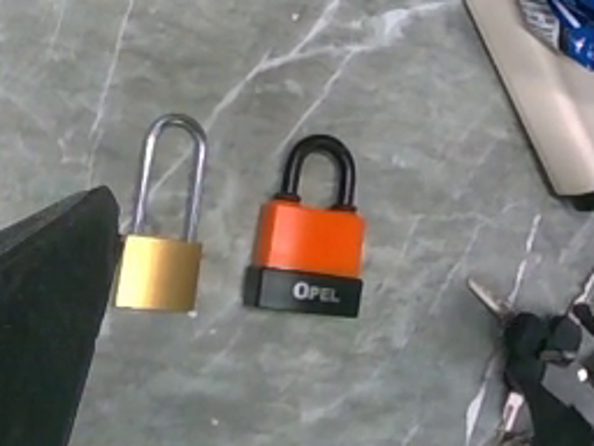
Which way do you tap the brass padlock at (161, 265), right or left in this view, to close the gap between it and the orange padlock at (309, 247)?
right
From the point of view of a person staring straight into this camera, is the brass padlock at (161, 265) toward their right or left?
right
